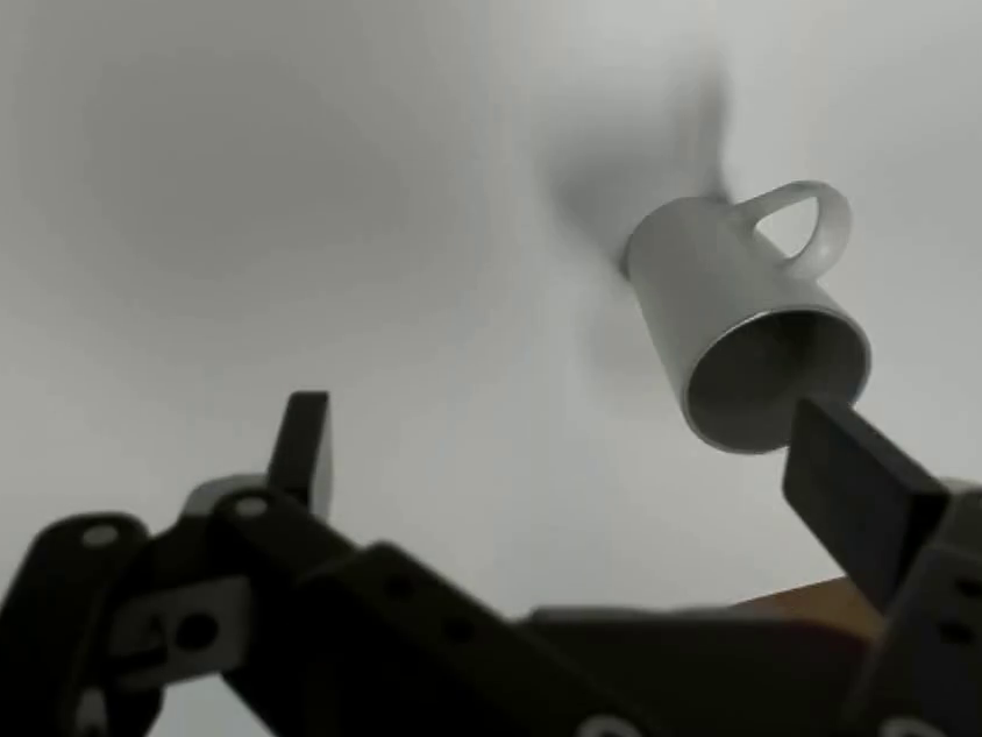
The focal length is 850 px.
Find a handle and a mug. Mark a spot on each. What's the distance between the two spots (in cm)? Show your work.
Handle: pixel (822, 252), depth: about 36.6 cm
Mug: pixel (759, 342), depth: about 43.8 cm
Difference across the image: about 4.1 cm
Depth difference = 43.8 - 36.6 = 7.2 cm
Distance = sqrt(difference across the image^2 + depth difference^2) = sqrt(4.1^2 + 7.2^2) = 8.3 cm
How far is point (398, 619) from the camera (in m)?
0.086
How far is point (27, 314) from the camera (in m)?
0.500
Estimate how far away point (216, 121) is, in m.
0.436
